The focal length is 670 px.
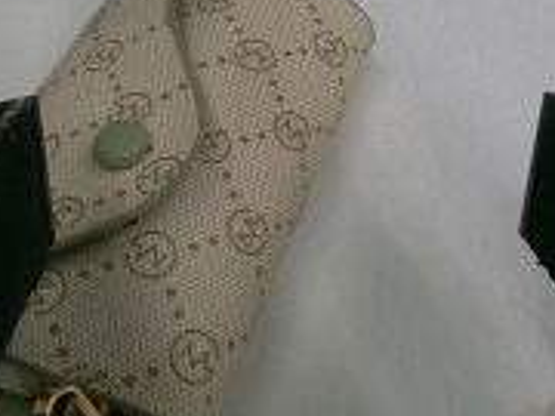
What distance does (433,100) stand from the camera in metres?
0.161

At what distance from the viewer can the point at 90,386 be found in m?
0.108

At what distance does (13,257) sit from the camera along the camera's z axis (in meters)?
0.092

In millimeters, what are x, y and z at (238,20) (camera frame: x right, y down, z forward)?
(-8, -40, 141)

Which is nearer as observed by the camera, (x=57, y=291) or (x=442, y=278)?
(x=57, y=291)

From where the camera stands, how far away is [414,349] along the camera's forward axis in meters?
0.129

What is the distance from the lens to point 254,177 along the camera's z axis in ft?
0.416

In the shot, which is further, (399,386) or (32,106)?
(399,386)

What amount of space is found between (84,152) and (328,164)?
5.6 cm

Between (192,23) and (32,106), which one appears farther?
(192,23)

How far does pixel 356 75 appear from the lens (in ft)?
0.495

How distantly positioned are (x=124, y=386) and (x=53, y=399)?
13 mm

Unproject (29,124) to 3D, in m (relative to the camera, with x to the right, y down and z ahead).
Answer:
(-0.037, -0.012, 0.097)

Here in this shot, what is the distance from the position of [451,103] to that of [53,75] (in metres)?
0.091

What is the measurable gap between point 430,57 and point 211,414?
0.340 ft

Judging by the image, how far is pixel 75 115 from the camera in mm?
128

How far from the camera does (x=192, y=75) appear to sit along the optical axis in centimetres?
12.9

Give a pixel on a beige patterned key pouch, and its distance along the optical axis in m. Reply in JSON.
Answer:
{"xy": [198, 220], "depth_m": 0.119}
